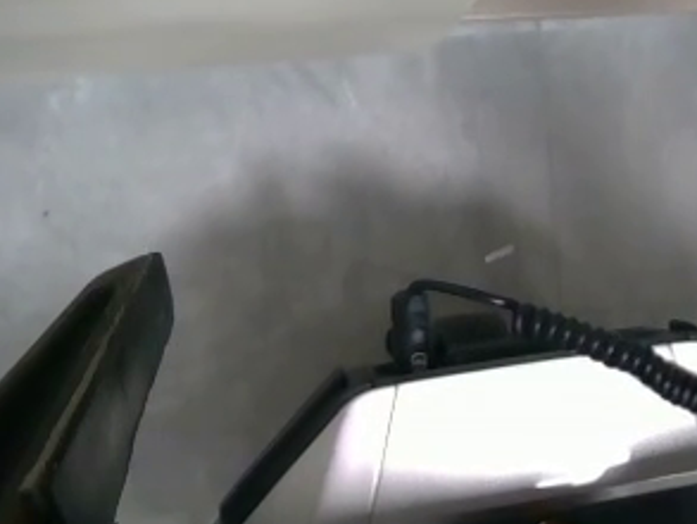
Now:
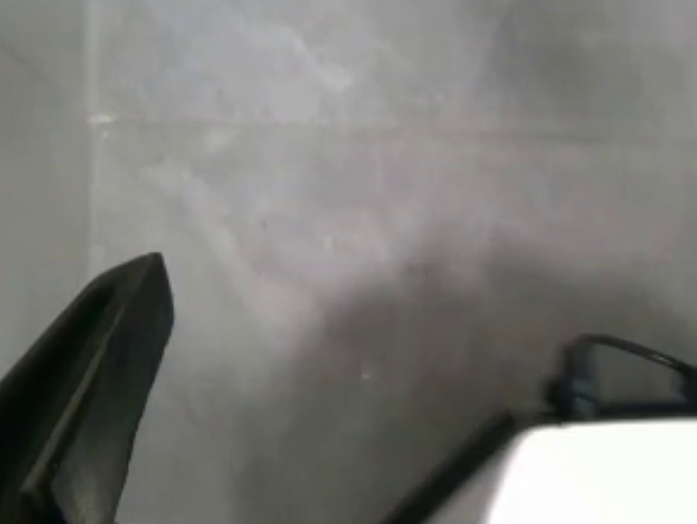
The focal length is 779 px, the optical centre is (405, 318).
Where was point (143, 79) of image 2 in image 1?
out of view
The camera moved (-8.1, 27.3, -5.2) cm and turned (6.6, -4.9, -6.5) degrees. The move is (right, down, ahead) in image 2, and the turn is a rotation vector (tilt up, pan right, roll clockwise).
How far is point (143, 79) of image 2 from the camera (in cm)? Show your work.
In image 1: out of view, so can't triangulate
Estimated depth ≈ 69.9 cm
